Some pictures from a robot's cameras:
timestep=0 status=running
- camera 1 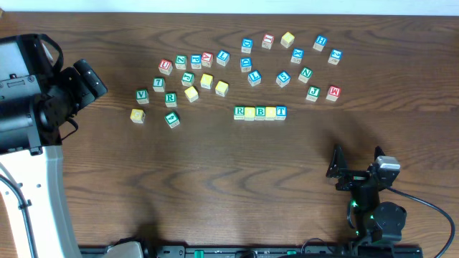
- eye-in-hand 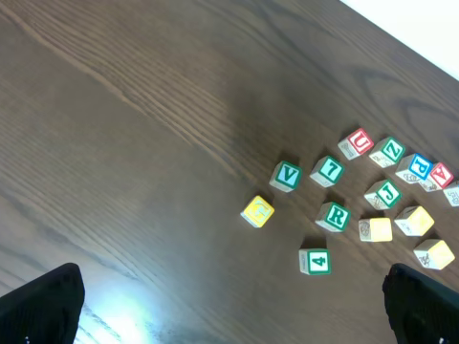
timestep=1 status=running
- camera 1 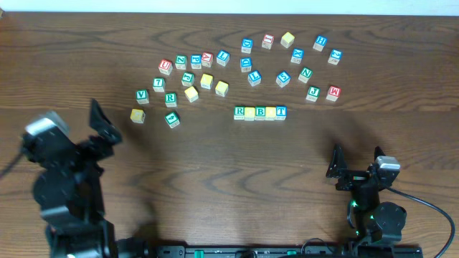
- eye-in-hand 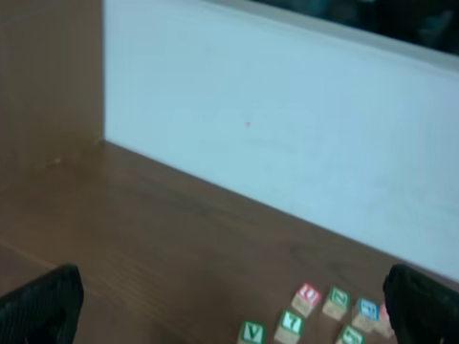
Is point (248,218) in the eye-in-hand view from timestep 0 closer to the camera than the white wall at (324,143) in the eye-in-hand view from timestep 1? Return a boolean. true
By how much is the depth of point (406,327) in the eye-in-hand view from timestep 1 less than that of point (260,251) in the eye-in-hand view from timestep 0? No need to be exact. 33 cm
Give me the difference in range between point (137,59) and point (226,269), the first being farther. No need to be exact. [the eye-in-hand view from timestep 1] 13 cm
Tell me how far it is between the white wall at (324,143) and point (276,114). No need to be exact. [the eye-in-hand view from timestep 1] 10 cm
